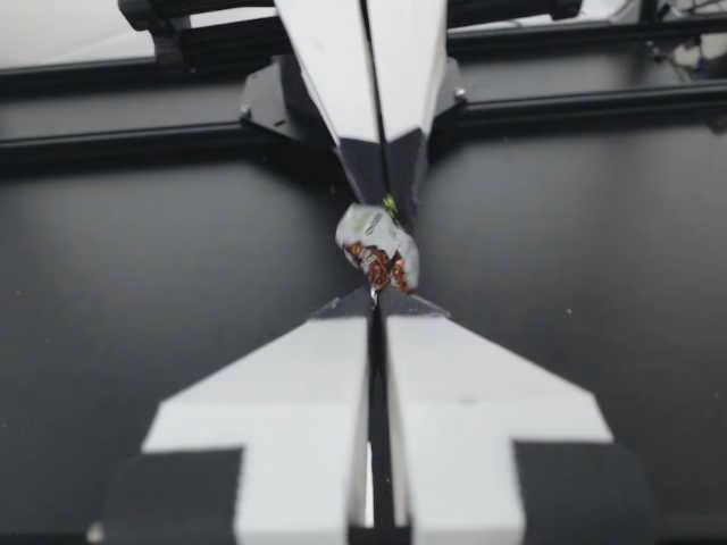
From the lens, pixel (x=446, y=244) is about 50 cm away.
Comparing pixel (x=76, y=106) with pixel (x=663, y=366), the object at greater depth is pixel (x=76, y=106).
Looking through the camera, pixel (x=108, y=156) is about 63 cm away.
